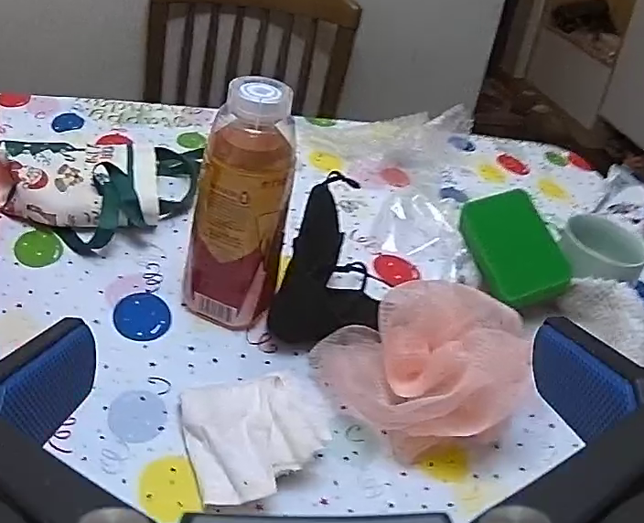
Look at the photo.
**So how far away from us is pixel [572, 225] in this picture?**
I'd say 605 mm.

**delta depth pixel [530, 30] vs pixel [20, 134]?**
Around 2501 mm, I think.

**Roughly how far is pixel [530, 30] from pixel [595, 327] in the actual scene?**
2984 mm or so.

